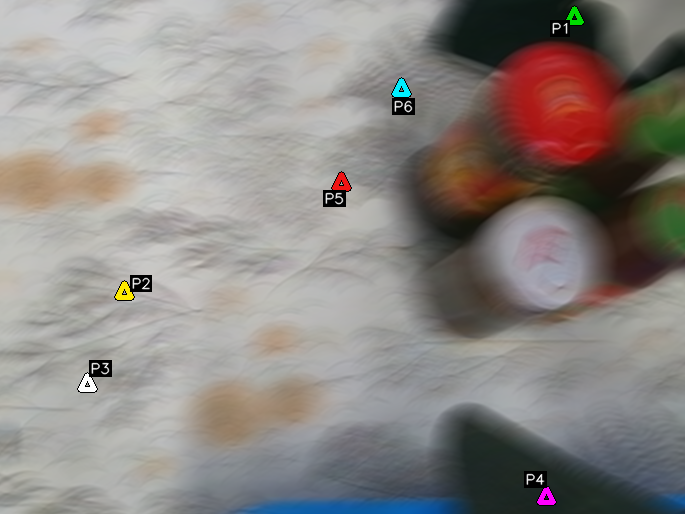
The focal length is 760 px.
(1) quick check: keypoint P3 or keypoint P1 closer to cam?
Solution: keypoint P3
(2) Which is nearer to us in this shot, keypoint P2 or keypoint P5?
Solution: keypoint P2
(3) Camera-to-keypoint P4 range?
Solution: 4.1 in
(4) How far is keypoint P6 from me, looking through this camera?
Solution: 21.6 in
